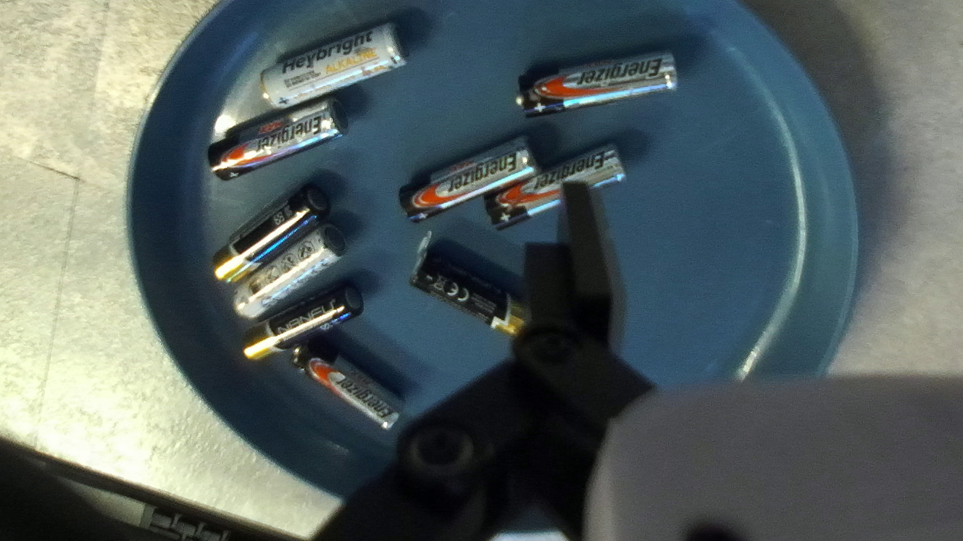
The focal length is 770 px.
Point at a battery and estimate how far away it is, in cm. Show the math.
Position in the image: (610, 80)
Endpoints: (517, 98), (675, 68)
Apparent size = √((675 − 517)² + (98 − 68)²) = 161 px
Physical size ≈ 5.0 cm
Depth = focal length × physical size / apparent size = 770 × 5.0 / 161 = 23.9 cm
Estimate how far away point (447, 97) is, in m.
0.260
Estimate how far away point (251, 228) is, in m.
0.282
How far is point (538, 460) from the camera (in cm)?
9.9
